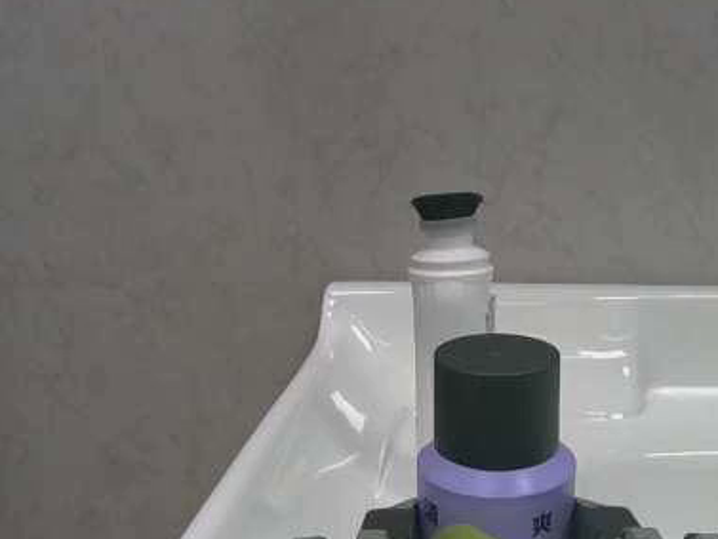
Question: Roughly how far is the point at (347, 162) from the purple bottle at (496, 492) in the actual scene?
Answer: 0.372 m.

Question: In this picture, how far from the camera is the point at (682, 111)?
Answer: 0.483 m.

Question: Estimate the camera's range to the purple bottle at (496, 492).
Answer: 0.177 m.

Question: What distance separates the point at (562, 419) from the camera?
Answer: 0.449 m.

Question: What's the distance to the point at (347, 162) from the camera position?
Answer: 0.524 m.

